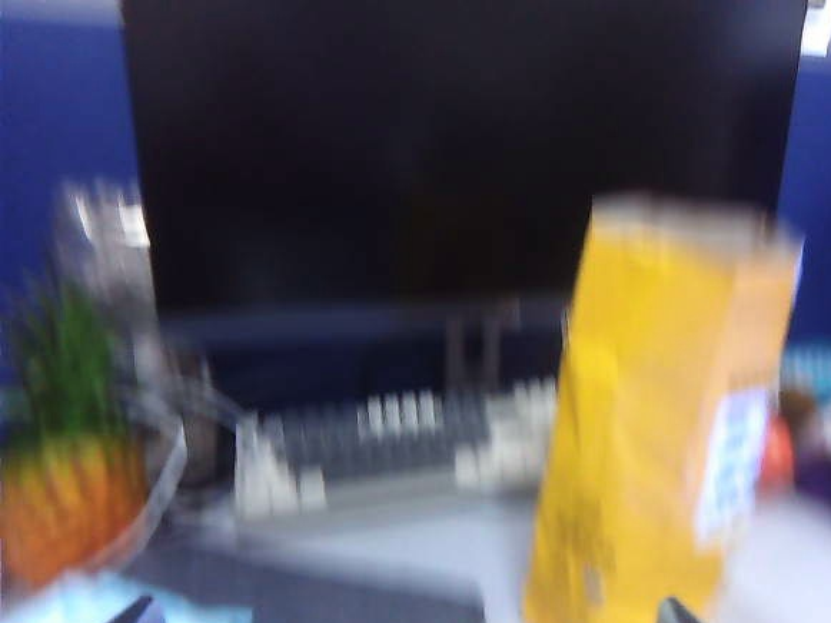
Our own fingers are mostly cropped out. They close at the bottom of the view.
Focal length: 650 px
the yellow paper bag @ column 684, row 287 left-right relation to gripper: right
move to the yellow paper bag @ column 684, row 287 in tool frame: 117 mm to the right; 56 mm down; 243 mm forward
